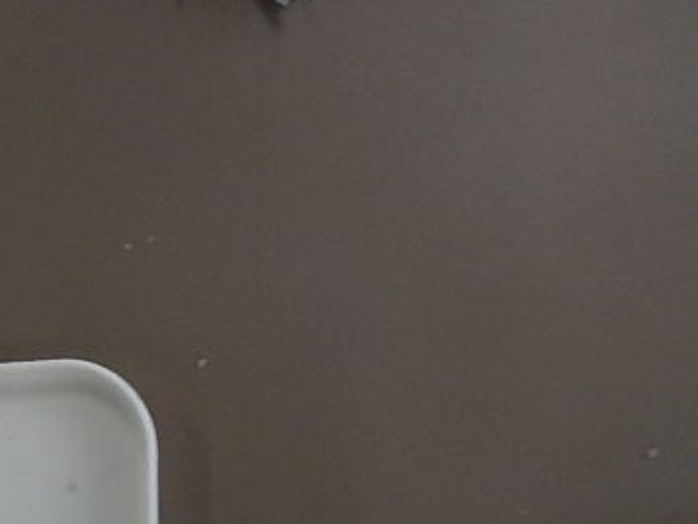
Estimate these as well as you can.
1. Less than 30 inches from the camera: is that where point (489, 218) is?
Yes.
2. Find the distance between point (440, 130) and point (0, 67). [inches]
6.9 inches.
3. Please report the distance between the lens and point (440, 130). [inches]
13.5 inches.
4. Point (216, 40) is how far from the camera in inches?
14.0 inches.
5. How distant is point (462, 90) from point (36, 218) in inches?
6.7 inches.
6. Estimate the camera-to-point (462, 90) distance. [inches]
13.6 inches.
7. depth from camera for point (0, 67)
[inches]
14.1 inches.
